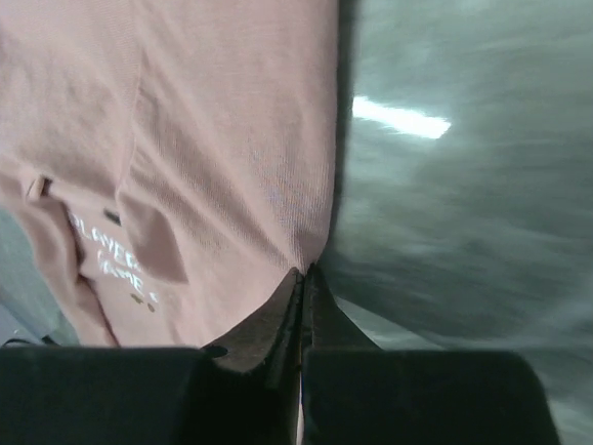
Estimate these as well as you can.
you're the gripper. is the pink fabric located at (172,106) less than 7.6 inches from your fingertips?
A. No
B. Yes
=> B
